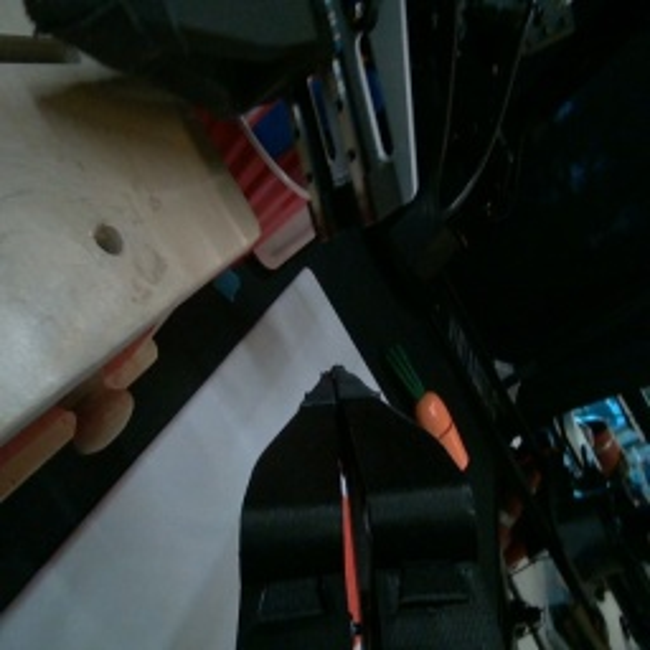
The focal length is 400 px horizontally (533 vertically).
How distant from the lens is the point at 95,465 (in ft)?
0.635

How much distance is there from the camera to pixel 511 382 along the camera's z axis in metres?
0.634

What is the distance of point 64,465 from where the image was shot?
7.24 inches

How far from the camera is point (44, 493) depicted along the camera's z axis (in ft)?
0.571
